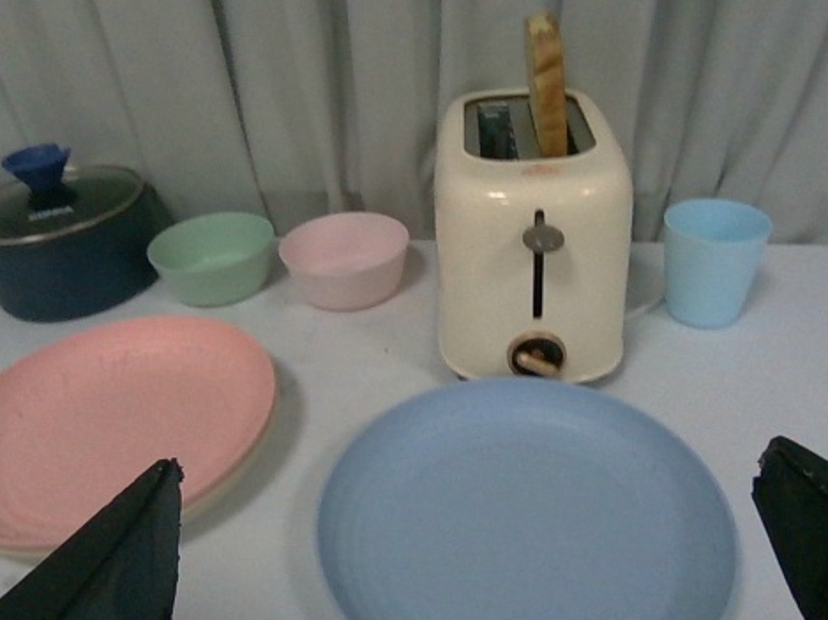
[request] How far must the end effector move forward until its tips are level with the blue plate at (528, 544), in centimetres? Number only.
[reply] 20
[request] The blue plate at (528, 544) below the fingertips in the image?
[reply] yes
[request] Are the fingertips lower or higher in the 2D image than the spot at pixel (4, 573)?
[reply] higher
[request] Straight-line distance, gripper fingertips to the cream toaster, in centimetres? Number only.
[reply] 36
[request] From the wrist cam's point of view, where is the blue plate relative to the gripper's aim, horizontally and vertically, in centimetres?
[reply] right 7, down 25
